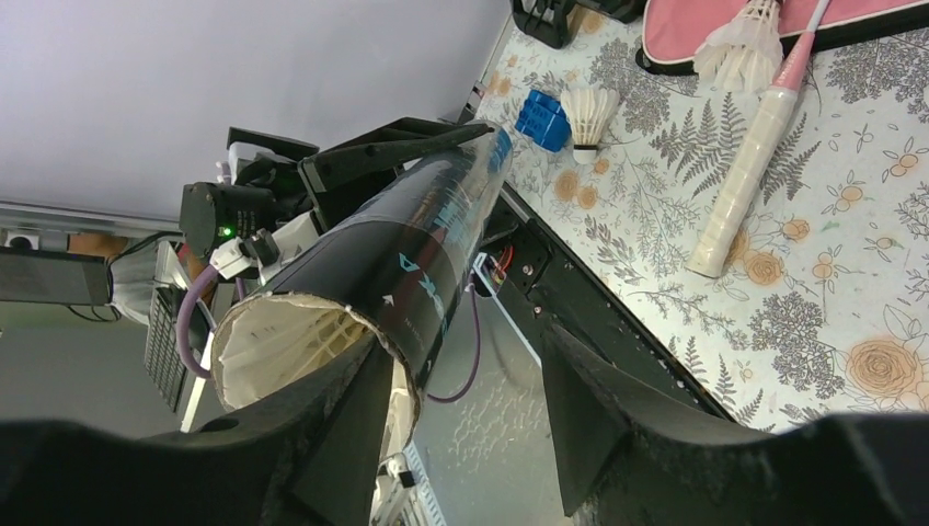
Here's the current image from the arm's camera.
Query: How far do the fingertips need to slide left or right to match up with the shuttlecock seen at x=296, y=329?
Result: 5.5 cm left
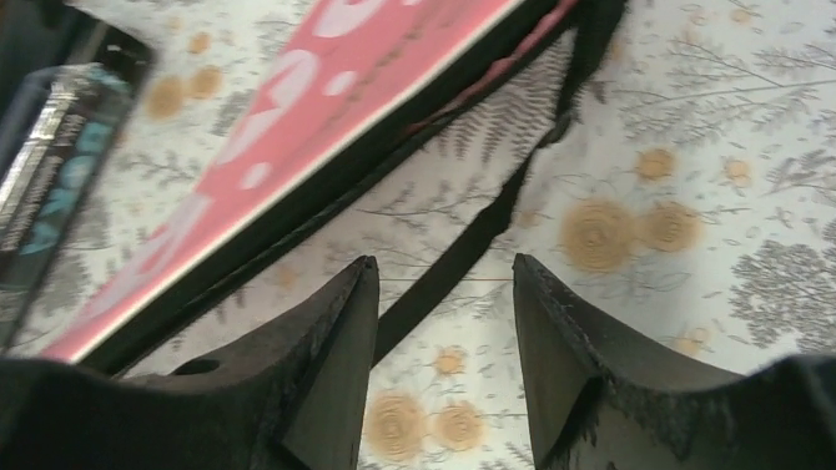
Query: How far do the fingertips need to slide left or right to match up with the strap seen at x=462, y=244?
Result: 1.1 cm right
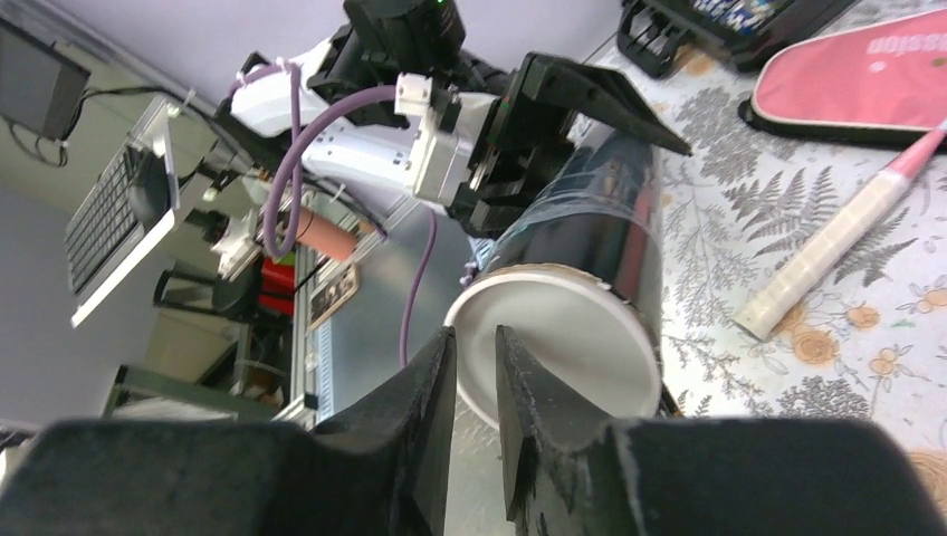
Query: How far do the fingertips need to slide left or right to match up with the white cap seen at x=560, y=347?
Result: 2.5 cm right
